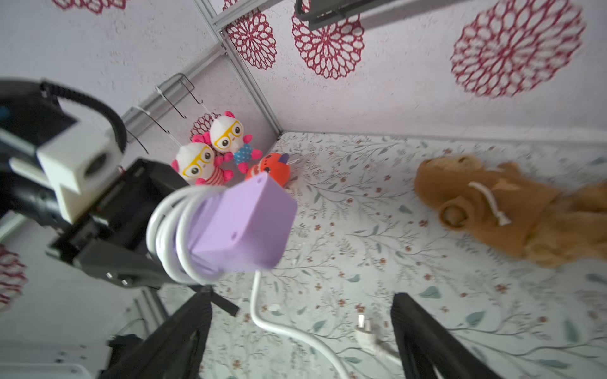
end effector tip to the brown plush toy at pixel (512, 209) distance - 36 centimeters
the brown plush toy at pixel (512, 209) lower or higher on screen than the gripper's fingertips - higher
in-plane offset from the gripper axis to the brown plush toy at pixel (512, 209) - right 29 centimeters; down 7 centimeters
